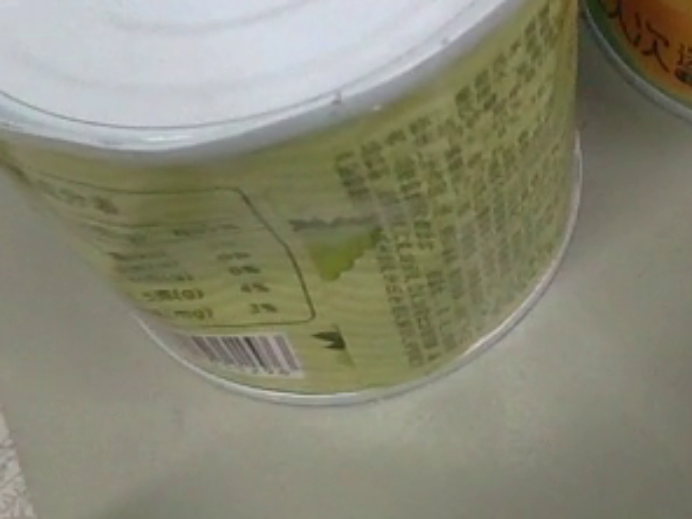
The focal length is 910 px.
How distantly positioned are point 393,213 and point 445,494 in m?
0.045

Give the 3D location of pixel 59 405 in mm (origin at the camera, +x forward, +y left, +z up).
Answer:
(136, 40, -21)

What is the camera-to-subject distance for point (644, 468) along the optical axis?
0.113 meters

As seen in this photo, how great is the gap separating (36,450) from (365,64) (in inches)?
3.35

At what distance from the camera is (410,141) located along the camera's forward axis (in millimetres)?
80

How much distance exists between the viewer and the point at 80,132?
7.8 cm

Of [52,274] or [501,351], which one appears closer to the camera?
[501,351]

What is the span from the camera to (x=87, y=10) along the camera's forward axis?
8.5 centimetres

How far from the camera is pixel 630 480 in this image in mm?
113

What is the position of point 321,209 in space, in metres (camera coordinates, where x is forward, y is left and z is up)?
(0.087, 0.002, 0.005)

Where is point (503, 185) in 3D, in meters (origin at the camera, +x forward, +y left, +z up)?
(0.097, -0.017, 0.008)

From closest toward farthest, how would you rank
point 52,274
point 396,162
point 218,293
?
1. point 396,162
2. point 218,293
3. point 52,274

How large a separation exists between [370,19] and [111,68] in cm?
2.3

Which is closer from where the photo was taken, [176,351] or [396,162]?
[396,162]

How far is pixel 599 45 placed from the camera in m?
0.145

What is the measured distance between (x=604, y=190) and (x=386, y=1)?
67mm

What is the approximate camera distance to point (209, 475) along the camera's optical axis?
12.6cm

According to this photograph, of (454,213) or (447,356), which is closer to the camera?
(454,213)

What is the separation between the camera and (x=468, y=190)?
91mm

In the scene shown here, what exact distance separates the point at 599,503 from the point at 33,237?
0.096 m

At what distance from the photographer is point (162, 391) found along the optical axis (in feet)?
0.437

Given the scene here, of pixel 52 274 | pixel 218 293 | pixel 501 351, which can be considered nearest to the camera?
pixel 218 293
